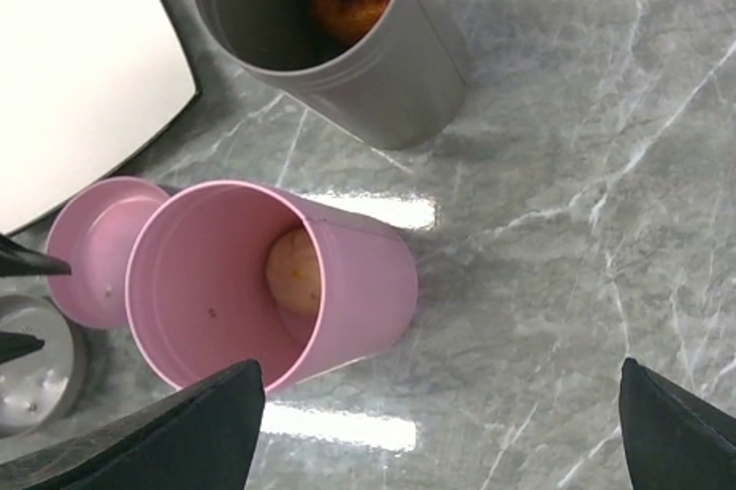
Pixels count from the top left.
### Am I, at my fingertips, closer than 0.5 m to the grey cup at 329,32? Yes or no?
yes

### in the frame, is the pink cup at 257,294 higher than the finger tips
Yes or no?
yes

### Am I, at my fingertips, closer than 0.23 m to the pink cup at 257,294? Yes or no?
no

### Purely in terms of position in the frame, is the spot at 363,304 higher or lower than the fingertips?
higher

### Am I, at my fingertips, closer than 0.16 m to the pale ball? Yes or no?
no

